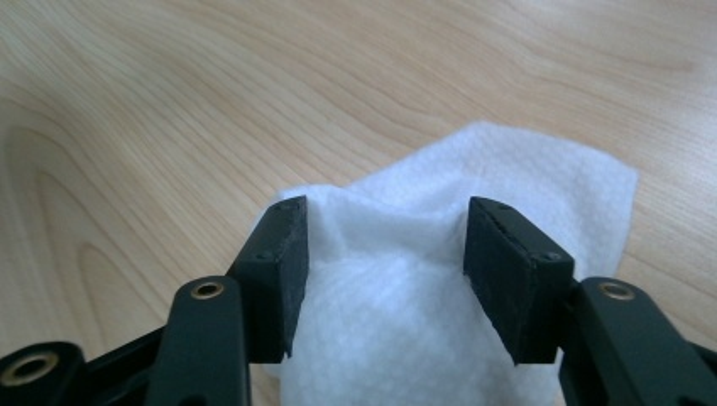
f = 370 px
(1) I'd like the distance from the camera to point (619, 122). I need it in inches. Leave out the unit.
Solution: 5.6
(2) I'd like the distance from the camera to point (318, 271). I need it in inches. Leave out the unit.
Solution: 4.0
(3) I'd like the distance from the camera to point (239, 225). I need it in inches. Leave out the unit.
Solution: 5.1
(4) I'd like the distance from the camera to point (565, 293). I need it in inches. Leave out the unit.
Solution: 2.7
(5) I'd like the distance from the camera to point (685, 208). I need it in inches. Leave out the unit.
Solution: 4.7
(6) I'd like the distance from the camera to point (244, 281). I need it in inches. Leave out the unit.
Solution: 2.7
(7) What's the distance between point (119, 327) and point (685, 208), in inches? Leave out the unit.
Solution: 7.2
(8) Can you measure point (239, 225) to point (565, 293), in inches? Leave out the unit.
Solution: 4.0
